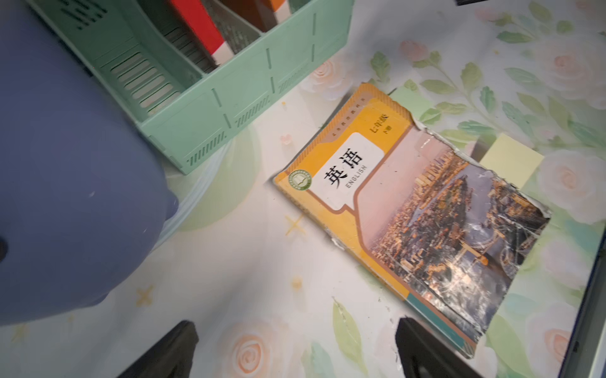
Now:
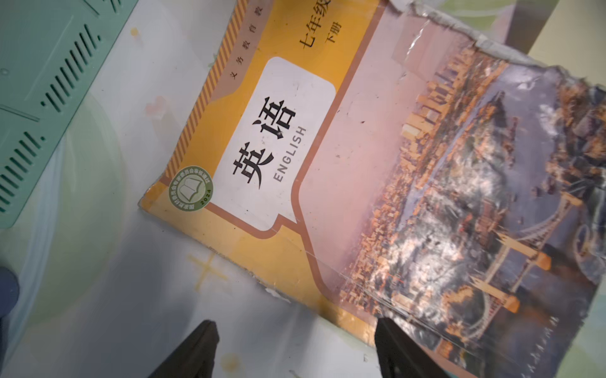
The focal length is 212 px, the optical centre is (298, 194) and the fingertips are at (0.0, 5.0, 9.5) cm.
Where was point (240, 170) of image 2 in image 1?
[328, 177]
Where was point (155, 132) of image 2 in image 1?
[282, 149]
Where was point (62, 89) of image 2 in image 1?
[245, 118]
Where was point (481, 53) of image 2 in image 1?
[456, 156]
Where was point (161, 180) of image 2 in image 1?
[285, 172]
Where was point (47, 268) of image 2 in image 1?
[201, 201]
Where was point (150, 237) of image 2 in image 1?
[266, 200]
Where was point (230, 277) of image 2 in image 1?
[307, 233]
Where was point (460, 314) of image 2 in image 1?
[438, 278]
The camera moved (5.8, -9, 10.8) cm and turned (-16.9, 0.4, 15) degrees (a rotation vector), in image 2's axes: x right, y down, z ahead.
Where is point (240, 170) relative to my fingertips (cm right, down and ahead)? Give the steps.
Same point in image 1: (328, 177)
Lens distortion: small
With the camera's turn undone = (328, 177) rotated by (16.9, -0.4, -15) degrees = (314, 104)
Shift in x = 314 − 240 = 74 px
Pixels from centre = 314 − 298 = 16 px
Depth = (focal length × move right − pixels from centre × move ahead) ÷ shift = (212 × 5.8 − 16 × 10.8) ÷ 74 = (1229.6 − 172.8) ÷ 74 = 1056.8 ÷ 74 = 14.3 cm
Right of the camera = (x − centre x) × depth ÷ focal length = (240 − 298) × 14.3 ÷ 212 = -3.9 cm
Down from the camera = (y − centre y) × depth ÷ focal length = (170 − 194) × 14.3 ÷ 212 = -1.6 cm
From the fingertips = (right, down, depth) − fingertips = (-3.9, -1.6, 14.3) − (0.0, 5.0, 9.5) = (-3.9, -6.6, 4.8) cm
If I closed now, would that point be between the fingertips? no
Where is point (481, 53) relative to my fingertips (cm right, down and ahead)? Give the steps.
Same point in image 1: (456, 156)
Lens distortion: small
With the camera's turn undone = (456, 156) rotated by (16.9, -0.4, -15) degrees = (449, 39)
Shift in x = 449 − 481 = -32 px
Pixels from centre = 449 − 298 = 151 px
Depth = (focal length × move right − pixels from centre × move ahead) ÷ shift = (212 × 5.8 − 151 × 10.8) ÷ (-32) = (1229.6 − 1630.8) ÷ (-32) = -401.2 ÷ (-32) = 12.5 cm
Right of the camera ≈ 10.8 cm
Down from the camera ≈ -7.9 cm
From the fingertips = (right, down, depth) − fingertips = (10.8, -7.9, 12.5) − (0.0, 5.0, 9.5) = (10.8, -12.9, 3.0) cm
If I closed now, would that point be between the fingertips? no
